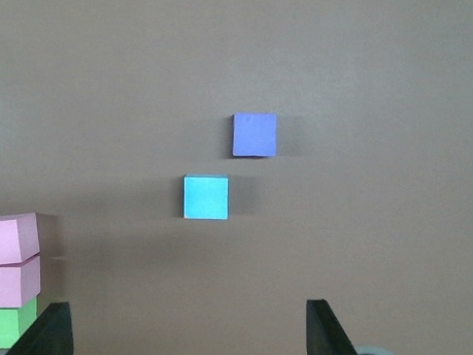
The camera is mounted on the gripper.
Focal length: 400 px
Question: Does the light blue cube at column 206, row 191 measure wider than 11 cm across? Write 1 for yes and 0 for no.
Answer: 0

Question: Report the depth value at the pink block at column 9, row 286. Give it in centimeters. Roughly is fine. Just the number.
Answer: 57

Question: How far away from the viewer does the light blue cube at column 206, row 191 sit in centimeters? Roughly is fine. Just the number.
Answer: 56

